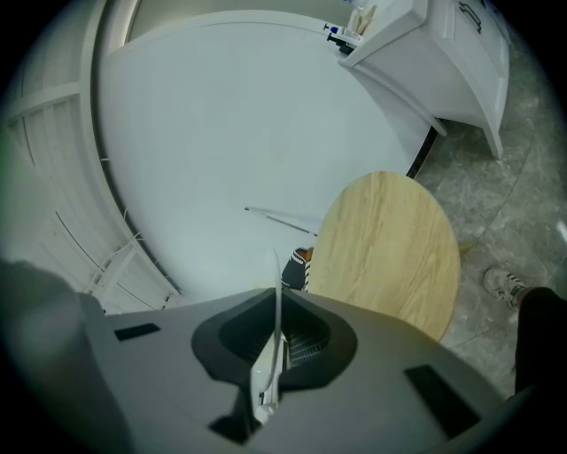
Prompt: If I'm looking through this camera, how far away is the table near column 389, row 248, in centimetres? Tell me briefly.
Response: Its depth is about 23 centimetres.

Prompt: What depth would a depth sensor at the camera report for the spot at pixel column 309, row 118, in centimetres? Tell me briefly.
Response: The spot at pixel column 309, row 118 sits about 58 centimetres away.

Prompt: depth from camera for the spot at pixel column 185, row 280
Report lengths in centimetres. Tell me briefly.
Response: 208 centimetres.

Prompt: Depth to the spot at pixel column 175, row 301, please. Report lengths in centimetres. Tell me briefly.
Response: About 237 centimetres.

